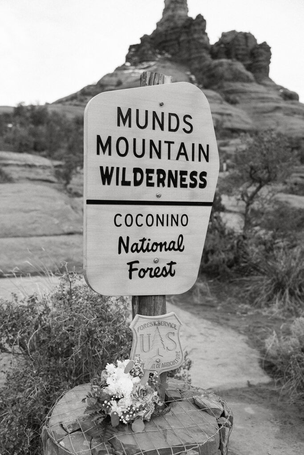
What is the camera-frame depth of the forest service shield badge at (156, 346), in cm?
227.0
